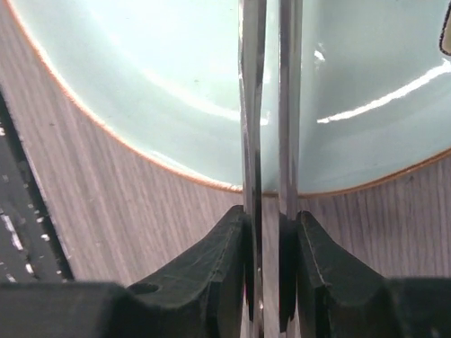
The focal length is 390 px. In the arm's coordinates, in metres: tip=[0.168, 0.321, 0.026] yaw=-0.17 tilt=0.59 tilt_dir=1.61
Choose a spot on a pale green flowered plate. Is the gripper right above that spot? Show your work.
Pale green flowered plate: at (127, 40)
Spot straight below the gripper: (272, 210)
Offset right in the picture ~ -0.051 m
Offset up in the picture ~ 0.065 m
Picture right, in the arm's axes = (cos(yaw), sin(yaw)) = (cos(-0.17), sin(-0.17)) = (0.986, -0.169)
Picture up, in the arm's axes = (-sin(yaw), cos(yaw)) = (0.169, 0.986)
Move = offset right * picture right + offset up * picture up = -0.051 * (0.986, -0.169) + 0.065 * (0.169, 0.986) = (-0.039, 0.073) m
Target = tip + move = (0.168, 0.321) + (-0.039, 0.073) = (0.129, 0.394) m
Length of the move = sqrt((-0.039)**2 + 0.073**2) = 0.083 m
Lined up (within 0.02 m)? 0.083 >= 0.02, so no
